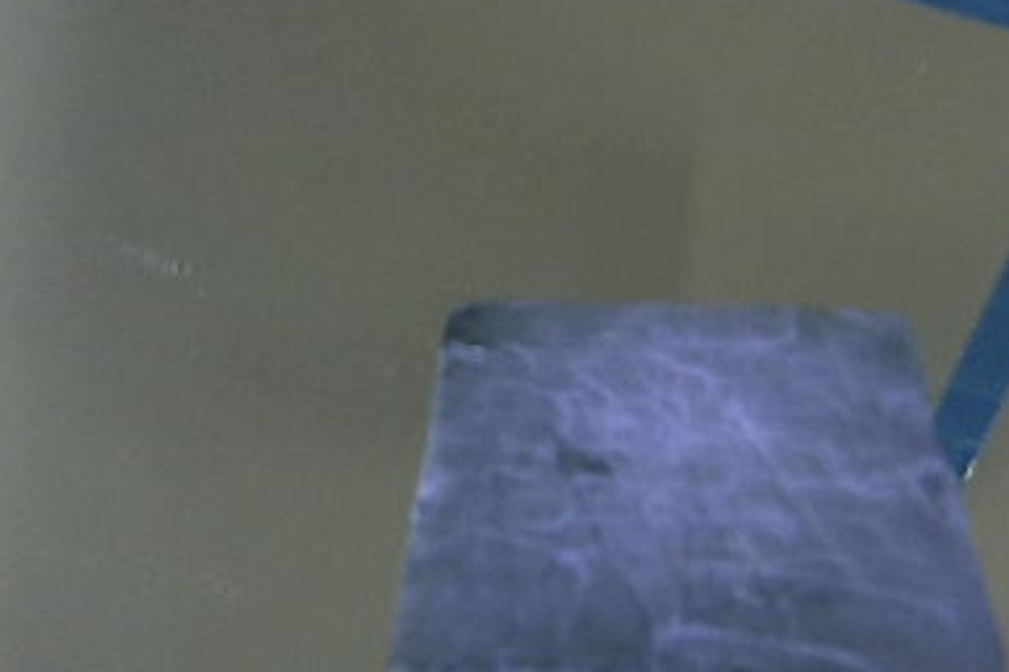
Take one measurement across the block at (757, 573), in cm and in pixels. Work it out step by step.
True size ≈ 5.8 cm
Endpoints: (403, 573), (981, 573)
Apparent size = 981 − 403 = 578 px
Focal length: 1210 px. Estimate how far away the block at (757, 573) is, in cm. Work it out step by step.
Distance from the camera = focal length × true size / apparent size = 1210 × 5.8 / 578 = 12.1 cm
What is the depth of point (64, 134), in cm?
17.9
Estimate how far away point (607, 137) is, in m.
0.178
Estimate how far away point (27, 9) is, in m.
0.171
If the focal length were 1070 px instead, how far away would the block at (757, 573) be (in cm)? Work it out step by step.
Distance from the camera = focal length × true size / apparent size = 1070 × 5.8 / 578 = 10.7 cm
